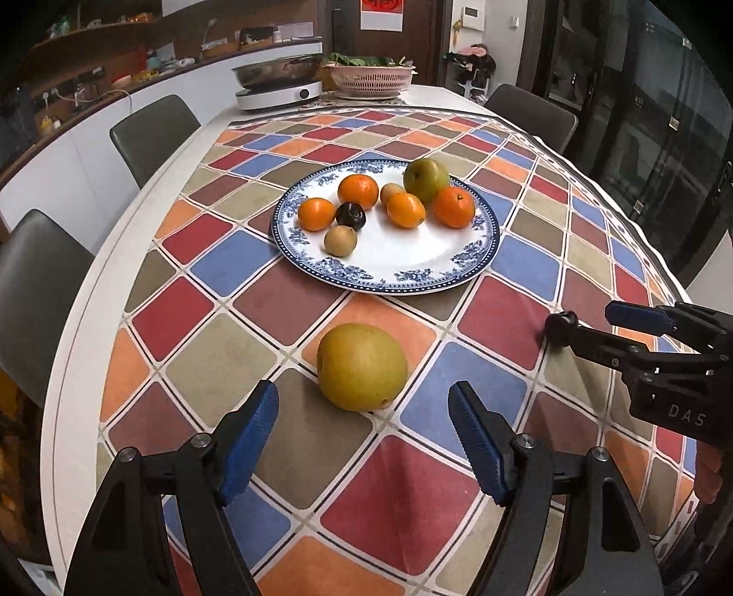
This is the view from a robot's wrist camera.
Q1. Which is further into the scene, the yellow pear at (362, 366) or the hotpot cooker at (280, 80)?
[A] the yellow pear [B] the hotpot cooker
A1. B

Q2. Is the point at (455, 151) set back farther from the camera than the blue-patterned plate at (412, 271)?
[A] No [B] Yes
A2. B

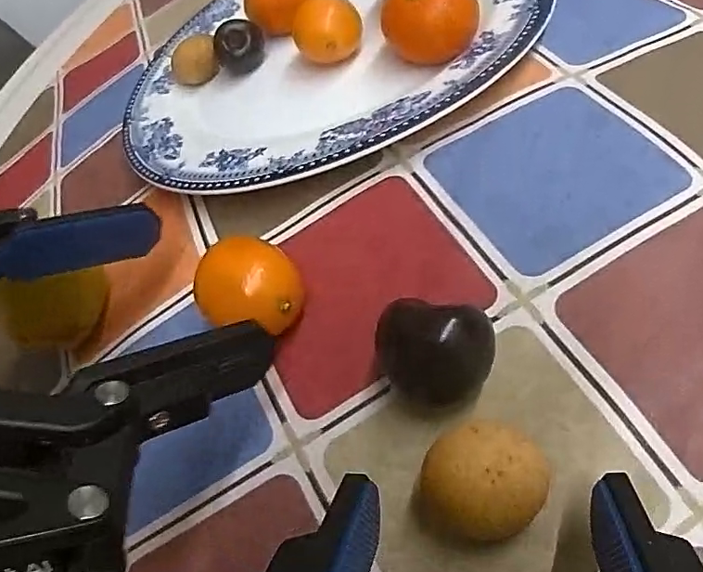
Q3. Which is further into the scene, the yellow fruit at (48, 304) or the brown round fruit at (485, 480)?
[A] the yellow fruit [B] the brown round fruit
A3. A

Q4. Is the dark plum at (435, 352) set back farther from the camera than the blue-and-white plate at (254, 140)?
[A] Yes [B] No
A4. B

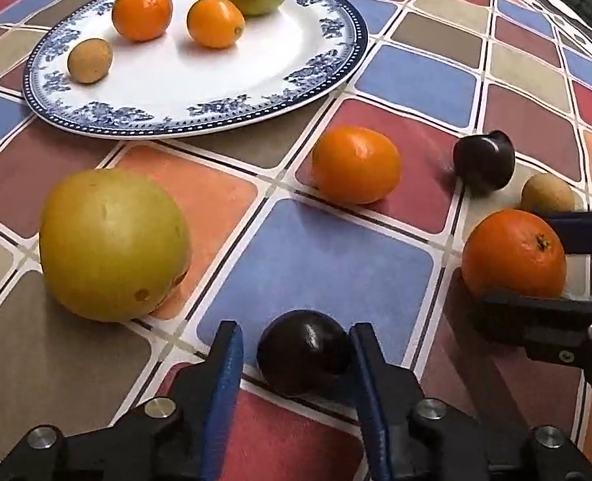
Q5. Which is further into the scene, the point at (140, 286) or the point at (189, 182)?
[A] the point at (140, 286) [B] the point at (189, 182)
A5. B

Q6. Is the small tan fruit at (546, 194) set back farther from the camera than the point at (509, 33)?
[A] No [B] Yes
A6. A

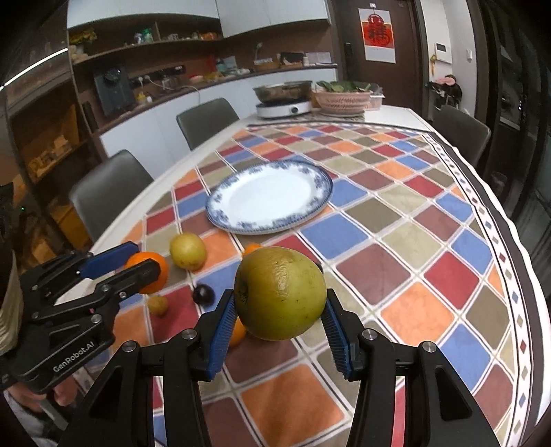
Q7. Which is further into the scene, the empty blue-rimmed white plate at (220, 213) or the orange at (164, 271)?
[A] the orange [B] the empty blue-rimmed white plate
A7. B

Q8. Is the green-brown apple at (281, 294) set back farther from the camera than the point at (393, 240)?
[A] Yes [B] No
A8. B

